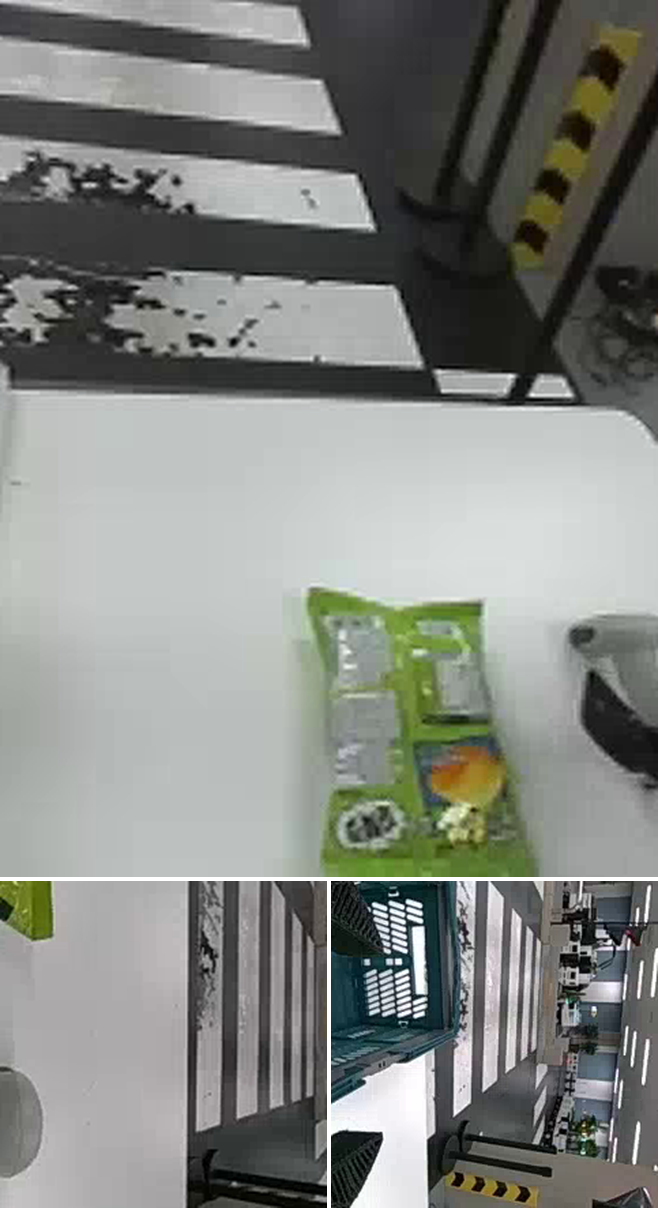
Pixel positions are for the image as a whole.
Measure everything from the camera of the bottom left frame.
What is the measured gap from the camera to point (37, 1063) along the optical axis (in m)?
0.328

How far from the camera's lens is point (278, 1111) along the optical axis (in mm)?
4204

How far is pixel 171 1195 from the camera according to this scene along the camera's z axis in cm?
53.6

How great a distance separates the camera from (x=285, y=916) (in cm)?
447.1

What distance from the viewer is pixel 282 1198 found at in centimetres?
203.8

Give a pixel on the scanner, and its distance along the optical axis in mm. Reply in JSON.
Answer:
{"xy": [8, 1120], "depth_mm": 219}

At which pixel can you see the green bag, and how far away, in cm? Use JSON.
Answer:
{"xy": [39, 890], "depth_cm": 27.8}

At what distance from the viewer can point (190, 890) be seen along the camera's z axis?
2.384 metres

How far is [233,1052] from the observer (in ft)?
9.986

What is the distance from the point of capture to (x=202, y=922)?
2548 mm

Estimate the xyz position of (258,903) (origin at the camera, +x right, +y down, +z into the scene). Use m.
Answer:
(0.815, -1.230, 3.601)

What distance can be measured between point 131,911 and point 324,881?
6.624m

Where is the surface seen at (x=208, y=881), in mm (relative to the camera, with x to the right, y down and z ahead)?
(282, -1048, 2625)

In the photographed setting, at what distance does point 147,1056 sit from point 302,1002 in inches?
202.82

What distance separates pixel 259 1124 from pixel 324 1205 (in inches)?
66.71

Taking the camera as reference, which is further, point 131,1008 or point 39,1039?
point 131,1008

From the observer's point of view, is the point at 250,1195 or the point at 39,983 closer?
the point at 39,983

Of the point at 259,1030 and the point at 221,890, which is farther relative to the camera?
the point at 259,1030

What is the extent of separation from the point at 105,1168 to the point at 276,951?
13.290 ft
